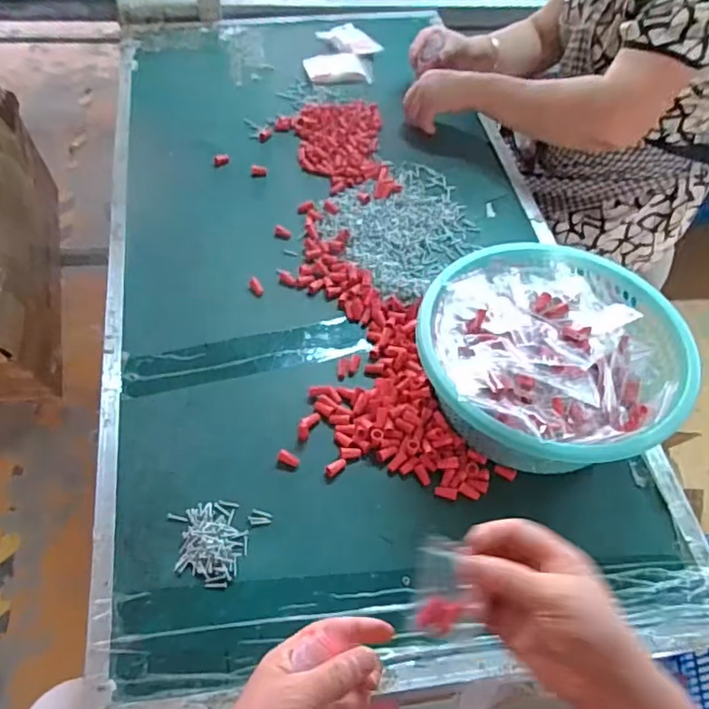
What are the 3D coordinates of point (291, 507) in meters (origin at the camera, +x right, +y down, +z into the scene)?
(-0.066, 0.159, 0.581)

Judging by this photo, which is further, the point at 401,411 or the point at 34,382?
the point at 34,382

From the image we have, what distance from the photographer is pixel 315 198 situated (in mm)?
890

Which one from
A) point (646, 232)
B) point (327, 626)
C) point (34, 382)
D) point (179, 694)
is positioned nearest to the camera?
point (327, 626)

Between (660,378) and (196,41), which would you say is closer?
(660,378)

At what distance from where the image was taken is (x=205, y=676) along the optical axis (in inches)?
18.59

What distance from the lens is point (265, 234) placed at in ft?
2.753

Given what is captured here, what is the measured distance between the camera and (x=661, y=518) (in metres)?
0.605

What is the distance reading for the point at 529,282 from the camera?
67.7cm

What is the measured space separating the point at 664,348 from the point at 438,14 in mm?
868

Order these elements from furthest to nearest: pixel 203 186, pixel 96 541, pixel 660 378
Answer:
pixel 203 186, pixel 660 378, pixel 96 541

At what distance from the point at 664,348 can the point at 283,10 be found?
99.3cm

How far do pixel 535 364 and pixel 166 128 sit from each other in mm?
706

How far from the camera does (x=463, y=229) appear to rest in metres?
0.875

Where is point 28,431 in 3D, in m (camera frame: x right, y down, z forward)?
(-0.850, 0.205, 1.469)

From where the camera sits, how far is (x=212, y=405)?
0.652 metres

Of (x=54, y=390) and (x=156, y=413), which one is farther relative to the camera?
(x=54, y=390)

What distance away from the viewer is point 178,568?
52.2 centimetres

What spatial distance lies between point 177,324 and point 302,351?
160mm

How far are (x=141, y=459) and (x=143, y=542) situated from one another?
0.313 ft

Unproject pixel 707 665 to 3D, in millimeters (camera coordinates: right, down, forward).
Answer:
(713, 633, 1150)

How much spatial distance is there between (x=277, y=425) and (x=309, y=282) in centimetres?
22.1

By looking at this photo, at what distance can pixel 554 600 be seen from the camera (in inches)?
13.97
